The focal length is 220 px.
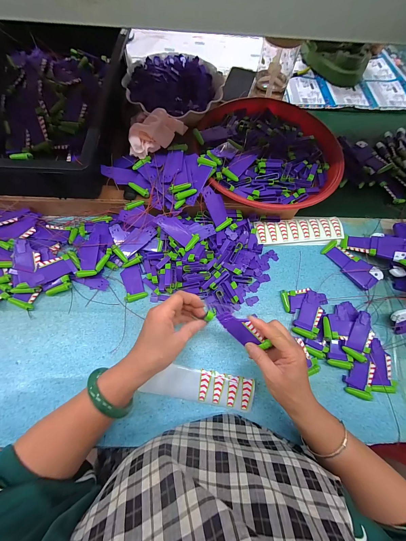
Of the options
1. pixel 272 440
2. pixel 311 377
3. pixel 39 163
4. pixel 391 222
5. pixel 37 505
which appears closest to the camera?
pixel 37 505

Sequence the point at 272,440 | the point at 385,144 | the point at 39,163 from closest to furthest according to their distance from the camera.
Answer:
the point at 272,440
the point at 39,163
the point at 385,144

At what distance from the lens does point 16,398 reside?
1.185 ft

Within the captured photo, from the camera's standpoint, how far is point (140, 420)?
362mm

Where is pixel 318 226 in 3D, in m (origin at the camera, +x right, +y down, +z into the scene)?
(0.257, -0.099, 0.488)

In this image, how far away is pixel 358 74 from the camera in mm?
712

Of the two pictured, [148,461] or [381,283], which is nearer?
[148,461]

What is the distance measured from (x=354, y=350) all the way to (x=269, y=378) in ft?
0.675

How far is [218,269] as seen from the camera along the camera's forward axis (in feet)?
1.402

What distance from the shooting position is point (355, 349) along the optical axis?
39.4cm

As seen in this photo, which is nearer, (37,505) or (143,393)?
(37,505)

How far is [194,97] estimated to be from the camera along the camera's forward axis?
0.502 meters

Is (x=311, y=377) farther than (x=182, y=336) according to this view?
Yes

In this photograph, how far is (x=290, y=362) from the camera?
0.945 feet

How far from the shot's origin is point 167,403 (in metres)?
0.371

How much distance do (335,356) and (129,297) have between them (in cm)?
39.4

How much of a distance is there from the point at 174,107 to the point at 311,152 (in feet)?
1.062

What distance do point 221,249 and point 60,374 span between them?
0.364 m

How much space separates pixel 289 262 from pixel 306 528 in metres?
0.383

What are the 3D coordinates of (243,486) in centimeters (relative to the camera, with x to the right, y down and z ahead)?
(4.0, 21.4, 21.7)

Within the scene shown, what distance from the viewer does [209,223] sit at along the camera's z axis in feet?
1.449

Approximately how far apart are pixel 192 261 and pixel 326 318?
27.4cm

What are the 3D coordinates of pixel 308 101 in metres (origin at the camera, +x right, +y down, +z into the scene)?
(0.329, -0.527, 0.685)
